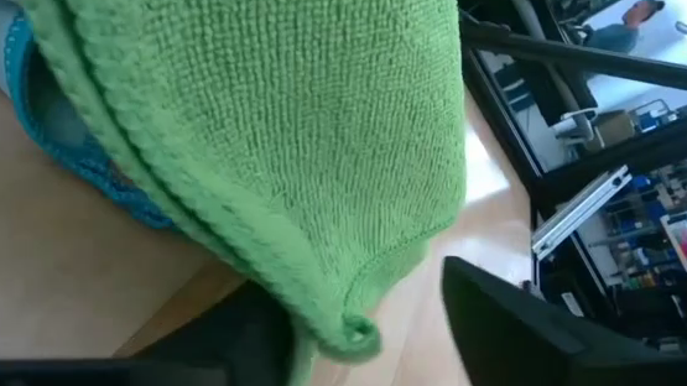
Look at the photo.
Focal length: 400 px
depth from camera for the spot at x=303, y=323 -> About 0.079m
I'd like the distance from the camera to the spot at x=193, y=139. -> About 0.065m
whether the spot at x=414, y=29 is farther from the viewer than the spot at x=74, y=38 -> Yep
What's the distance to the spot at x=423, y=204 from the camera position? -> About 0.109m
